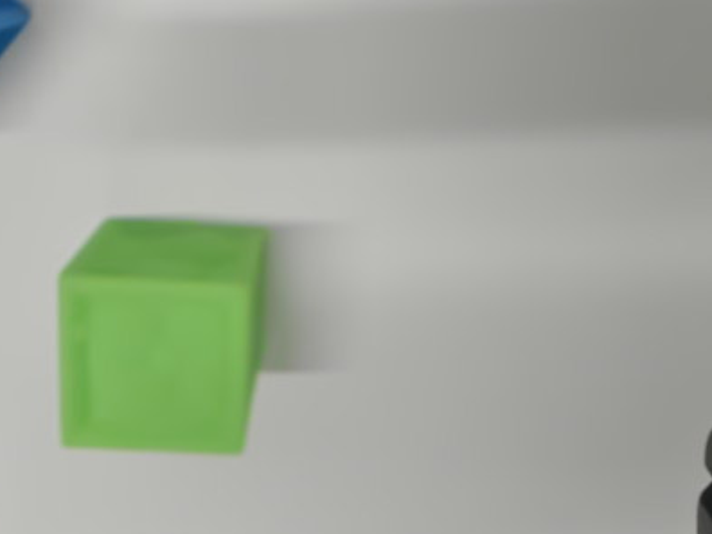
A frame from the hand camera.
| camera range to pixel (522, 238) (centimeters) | 31 |
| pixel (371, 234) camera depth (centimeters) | 31 |
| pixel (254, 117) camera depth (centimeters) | 29 |
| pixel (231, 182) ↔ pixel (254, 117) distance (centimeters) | 2 |
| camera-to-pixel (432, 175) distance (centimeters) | 30 |
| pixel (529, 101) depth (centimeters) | 29 |
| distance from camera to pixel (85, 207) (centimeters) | 30 |
